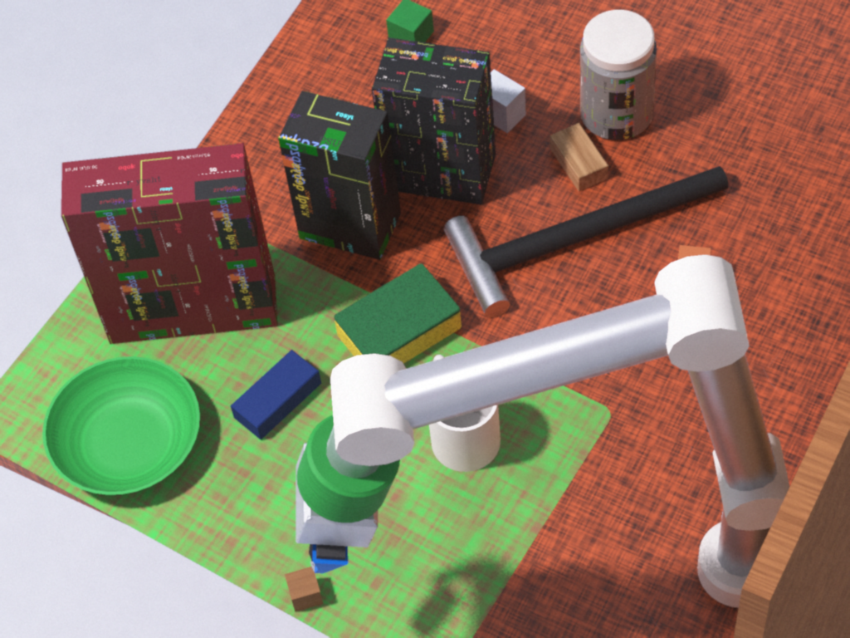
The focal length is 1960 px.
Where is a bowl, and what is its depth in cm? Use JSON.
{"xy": [120, 425], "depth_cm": 188.8}
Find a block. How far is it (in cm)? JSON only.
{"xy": [276, 395], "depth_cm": 186.9}
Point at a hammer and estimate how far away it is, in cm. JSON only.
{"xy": [566, 233], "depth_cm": 195.0}
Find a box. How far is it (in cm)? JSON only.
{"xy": [438, 118], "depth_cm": 189.8}
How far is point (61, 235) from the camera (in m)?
3.075
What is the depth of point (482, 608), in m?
1.765
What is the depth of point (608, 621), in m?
1.750
